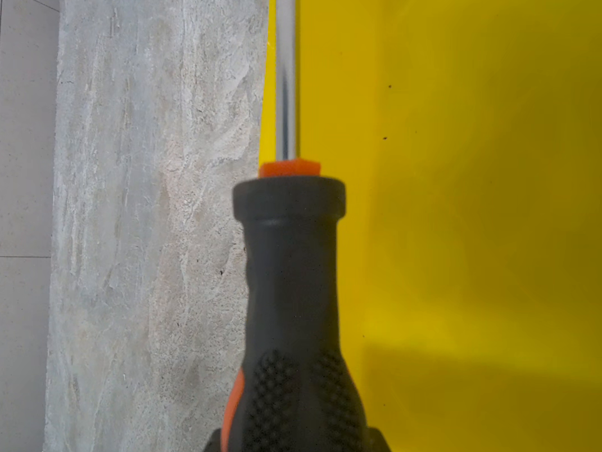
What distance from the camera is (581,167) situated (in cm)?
13.6

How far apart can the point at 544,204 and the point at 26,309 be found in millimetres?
556

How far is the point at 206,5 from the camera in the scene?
0.953 ft

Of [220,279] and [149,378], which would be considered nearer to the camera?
[220,279]

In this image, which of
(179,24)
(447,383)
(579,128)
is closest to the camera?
(579,128)

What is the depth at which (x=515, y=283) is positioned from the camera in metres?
0.147

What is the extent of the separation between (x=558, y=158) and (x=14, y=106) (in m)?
0.598

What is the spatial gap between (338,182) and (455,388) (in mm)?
122

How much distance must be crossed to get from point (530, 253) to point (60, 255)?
47.4 cm

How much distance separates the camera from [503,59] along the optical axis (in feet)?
0.496

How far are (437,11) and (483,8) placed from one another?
19 mm

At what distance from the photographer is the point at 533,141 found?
145mm

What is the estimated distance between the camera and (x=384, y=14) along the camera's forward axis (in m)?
0.181

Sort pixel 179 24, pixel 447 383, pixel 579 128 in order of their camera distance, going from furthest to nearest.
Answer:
1. pixel 179 24
2. pixel 447 383
3. pixel 579 128

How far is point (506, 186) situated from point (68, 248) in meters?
0.446

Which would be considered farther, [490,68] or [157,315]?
[157,315]

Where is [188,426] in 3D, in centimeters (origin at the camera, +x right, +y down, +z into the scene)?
(-8.3, 13.9, 28.3)

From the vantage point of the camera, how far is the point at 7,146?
0.483 m

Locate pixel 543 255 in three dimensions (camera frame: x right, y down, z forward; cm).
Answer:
(9.2, 1.1, 14.2)

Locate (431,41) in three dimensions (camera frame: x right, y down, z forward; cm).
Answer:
(5.8, -7.6, 16.7)

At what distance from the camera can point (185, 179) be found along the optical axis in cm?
29.8

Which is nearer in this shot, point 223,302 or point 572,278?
point 572,278

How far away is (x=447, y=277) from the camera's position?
162 millimetres
